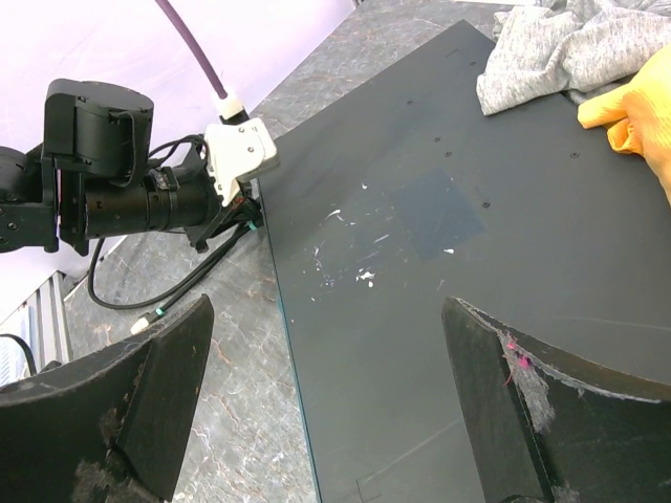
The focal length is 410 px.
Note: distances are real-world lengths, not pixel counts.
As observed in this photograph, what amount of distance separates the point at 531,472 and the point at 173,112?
2.354 ft

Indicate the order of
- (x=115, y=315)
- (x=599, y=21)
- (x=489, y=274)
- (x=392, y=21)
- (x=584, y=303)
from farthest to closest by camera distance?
(x=392, y=21) → (x=115, y=315) → (x=599, y=21) → (x=489, y=274) → (x=584, y=303)

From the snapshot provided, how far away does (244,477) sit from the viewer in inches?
13.08

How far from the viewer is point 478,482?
219 millimetres

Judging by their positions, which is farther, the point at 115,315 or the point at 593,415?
the point at 115,315

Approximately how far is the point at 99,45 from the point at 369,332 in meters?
0.573

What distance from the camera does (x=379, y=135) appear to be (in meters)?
0.409

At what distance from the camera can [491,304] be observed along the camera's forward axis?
26.6 centimetres

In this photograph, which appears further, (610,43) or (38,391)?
(610,43)

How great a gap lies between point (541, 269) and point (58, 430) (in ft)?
0.872

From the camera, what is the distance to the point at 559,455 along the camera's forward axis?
2.95 inches

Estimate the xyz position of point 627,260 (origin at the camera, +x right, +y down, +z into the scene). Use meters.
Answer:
(0.174, 0.005, 0.240)

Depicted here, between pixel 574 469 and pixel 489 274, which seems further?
pixel 489 274

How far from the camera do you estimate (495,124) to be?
344mm

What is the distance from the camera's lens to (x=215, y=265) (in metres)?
0.496

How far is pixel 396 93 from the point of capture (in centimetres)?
43.0

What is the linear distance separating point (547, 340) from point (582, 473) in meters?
0.190

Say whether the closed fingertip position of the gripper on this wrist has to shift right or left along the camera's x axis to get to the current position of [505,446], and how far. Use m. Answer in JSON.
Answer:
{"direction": "right", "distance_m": 0.044}

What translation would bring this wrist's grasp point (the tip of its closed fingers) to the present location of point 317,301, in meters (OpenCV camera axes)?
(-0.012, 0.019, 0.188)

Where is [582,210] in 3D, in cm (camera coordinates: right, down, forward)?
(16.5, -2.8, 26.9)

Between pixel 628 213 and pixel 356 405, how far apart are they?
8.34 inches

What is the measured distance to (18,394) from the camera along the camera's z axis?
0.070m

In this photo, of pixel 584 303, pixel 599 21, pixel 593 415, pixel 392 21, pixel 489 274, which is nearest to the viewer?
pixel 593 415

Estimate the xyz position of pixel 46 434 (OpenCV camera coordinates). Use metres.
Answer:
(-0.044, 0.028, 0.063)

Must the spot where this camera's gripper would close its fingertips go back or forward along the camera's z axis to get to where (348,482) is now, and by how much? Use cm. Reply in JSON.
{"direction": "forward", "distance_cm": 10.2}

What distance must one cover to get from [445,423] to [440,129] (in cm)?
25.2

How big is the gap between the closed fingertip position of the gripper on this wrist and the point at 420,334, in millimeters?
148
